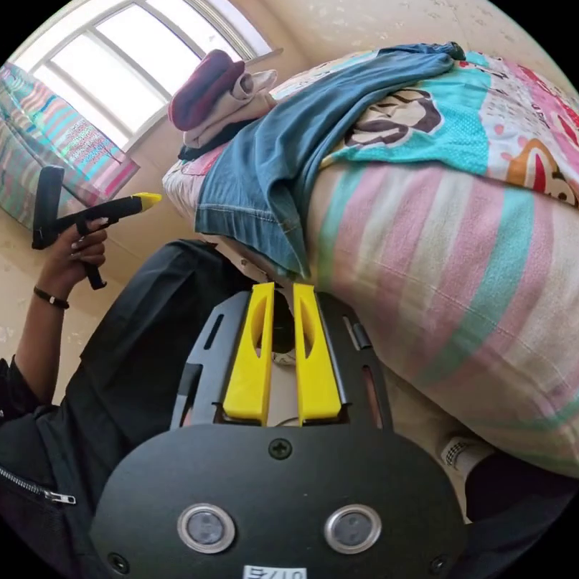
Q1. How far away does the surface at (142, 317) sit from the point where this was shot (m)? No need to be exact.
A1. 0.27 m

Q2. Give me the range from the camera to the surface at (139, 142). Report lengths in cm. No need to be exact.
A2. 88 cm

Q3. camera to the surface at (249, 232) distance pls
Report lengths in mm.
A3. 243 mm

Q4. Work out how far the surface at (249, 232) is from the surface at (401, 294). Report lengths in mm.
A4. 187 mm

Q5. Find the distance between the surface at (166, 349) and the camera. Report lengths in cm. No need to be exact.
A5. 26 cm

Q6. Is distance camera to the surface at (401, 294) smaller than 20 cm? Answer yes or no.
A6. yes

